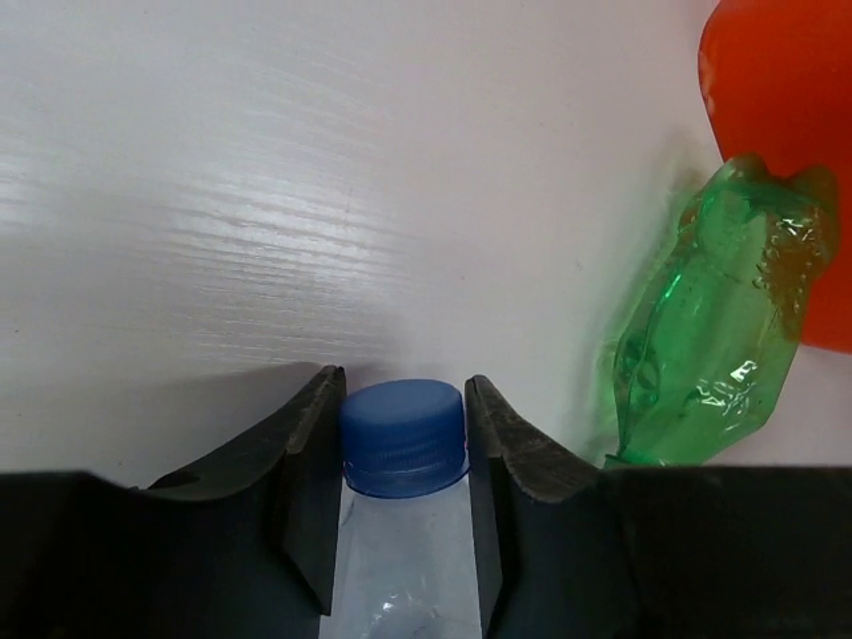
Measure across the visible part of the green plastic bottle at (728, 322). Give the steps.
Actual span: about 6.0 cm
Edge pixels: (646, 289), (795, 349)
Apparent span = sqrt((795 - 646)^2 + (349 - 289)^2) = 161 px
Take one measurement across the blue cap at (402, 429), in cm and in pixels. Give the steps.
Actual span: about 3.0 cm
Edge pixels: (398, 382), (410, 497)
Apparent span = sqrt((410 - 398)^2 + (497 - 382)^2) = 116 px
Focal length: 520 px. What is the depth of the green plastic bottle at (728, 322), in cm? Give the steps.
Depth = focal length * actual span / apparent span = 520 * 6.0 / 161 = 19.4 cm
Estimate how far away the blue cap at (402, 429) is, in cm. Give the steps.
Depth = focal length * actual span / apparent span = 520 * 3.0 / 116 = 13.4 cm
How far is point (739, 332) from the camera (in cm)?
19.1
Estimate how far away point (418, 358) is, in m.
0.164
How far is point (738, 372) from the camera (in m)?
0.189
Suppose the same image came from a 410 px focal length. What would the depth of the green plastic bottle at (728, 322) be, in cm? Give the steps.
Depth = focal length * actual span / apparent span = 410 * 6.0 / 161 = 15.3 cm
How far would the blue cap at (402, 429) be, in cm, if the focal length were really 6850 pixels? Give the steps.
Depth = focal length * actual span / apparent span = 6850 * 3.0 / 116 = 177.2 cm
